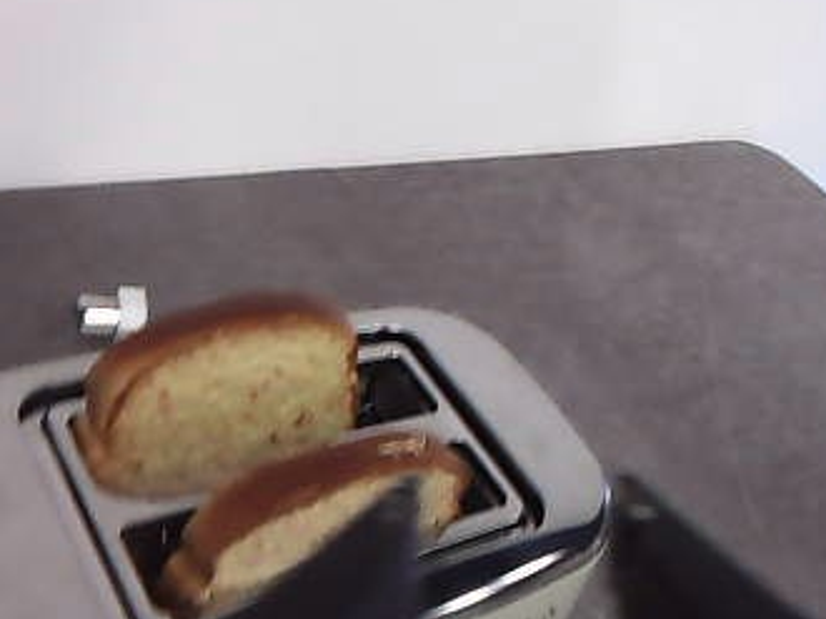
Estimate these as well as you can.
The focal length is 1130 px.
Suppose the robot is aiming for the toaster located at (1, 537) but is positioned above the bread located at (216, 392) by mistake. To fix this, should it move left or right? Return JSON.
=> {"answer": "left"}
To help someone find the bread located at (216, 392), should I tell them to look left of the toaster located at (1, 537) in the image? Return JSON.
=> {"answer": "no"}
